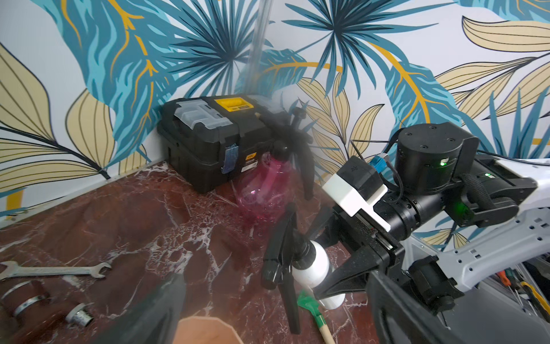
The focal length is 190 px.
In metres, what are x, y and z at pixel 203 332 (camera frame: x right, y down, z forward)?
(-0.095, 0.202, 0.257)

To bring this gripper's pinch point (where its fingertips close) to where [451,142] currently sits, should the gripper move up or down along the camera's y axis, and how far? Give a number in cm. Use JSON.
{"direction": "up", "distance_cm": 7.9}

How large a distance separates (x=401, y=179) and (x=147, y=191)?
544mm

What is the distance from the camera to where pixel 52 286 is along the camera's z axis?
307 millimetres

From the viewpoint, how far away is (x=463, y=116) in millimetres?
543

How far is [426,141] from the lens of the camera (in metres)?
0.214

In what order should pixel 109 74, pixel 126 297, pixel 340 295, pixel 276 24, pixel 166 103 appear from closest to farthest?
1. pixel 340 295
2. pixel 126 297
3. pixel 109 74
4. pixel 166 103
5. pixel 276 24

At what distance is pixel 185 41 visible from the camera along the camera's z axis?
51.1 centimetres

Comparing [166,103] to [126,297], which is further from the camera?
[166,103]

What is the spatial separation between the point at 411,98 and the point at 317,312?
0.609m

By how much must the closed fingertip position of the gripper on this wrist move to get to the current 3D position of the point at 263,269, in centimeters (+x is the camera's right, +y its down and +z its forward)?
(-0.9, 2.1, 5.5)

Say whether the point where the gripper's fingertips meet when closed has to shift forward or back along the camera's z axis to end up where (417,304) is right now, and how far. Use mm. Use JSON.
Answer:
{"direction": "back", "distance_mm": 24}

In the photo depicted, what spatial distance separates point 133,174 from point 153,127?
0.132 metres

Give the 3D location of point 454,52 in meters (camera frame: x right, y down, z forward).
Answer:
(0.473, -0.291, 0.505)

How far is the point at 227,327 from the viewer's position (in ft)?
0.796

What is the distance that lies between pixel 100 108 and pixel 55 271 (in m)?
0.298

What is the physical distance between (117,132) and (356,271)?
57.0 centimetres

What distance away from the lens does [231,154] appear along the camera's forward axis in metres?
0.514

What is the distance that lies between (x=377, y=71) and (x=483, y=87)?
0.259 m

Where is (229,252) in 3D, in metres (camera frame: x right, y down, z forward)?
(-0.105, 0.176, 0.447)

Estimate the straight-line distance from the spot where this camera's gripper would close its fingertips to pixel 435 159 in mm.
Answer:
209

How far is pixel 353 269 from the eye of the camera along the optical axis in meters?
0.205

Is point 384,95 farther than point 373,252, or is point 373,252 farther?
point 384,95

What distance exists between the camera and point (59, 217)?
38.2cm

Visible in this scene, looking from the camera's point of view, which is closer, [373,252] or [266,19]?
[373,252]

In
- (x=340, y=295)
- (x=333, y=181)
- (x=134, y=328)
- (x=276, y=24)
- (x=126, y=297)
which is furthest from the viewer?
(x=276, y=24)

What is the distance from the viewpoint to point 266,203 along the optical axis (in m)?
0.515
